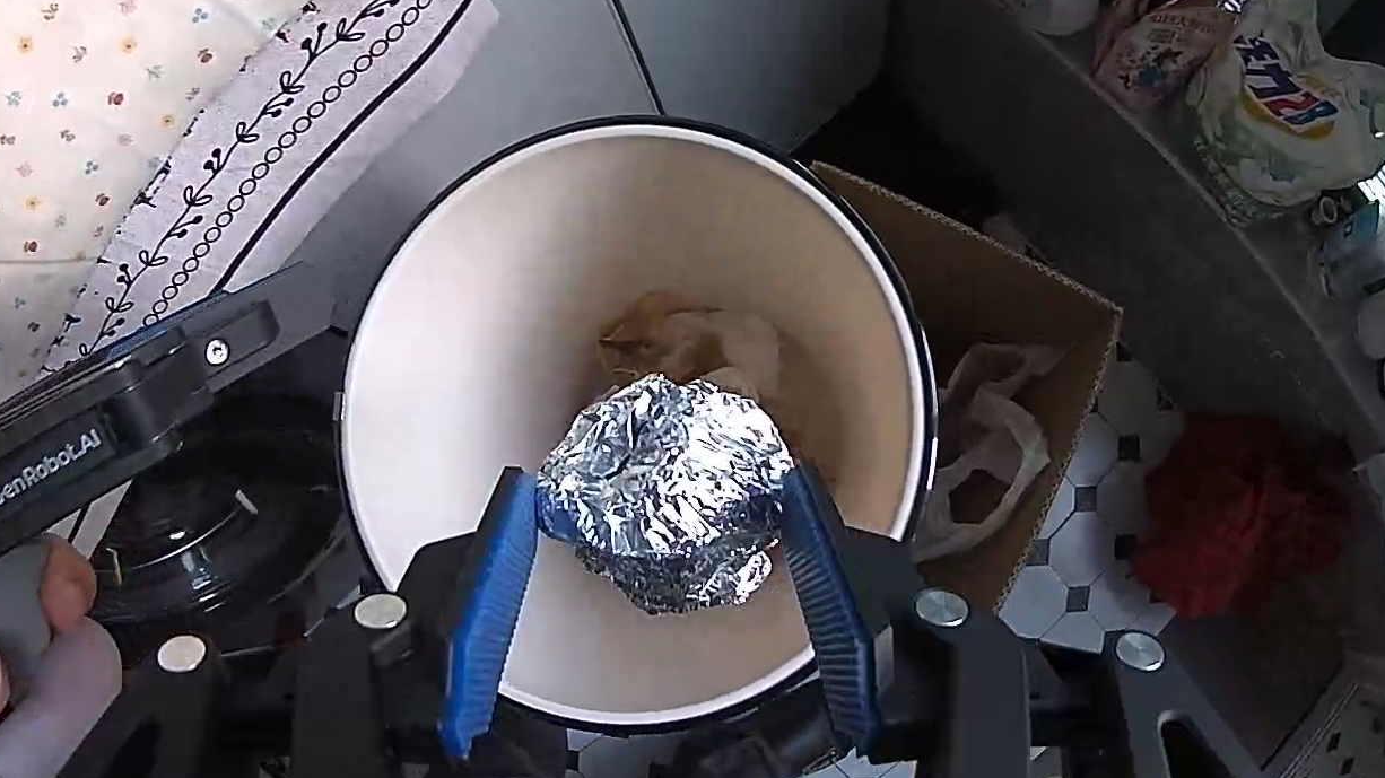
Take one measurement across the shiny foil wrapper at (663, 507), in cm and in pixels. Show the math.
True span ≈ 4.2 cm
Endpoints: (611, 578), (747, 398)
Span in the image = √((747 − 611)² + (578 − 398)²) = 226 px
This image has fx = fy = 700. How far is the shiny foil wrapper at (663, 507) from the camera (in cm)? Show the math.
Distance = focal length × true span / span in the image = 700 × 4.2 / 226 = 13.0 cm
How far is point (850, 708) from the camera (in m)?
0.067
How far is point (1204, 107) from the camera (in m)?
0.462
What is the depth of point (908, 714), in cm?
6.0
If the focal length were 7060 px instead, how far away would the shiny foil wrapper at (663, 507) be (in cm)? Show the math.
Distance = focal length × true span / span in the image = 7060 × 4.2 / 226 = 131.2 cm
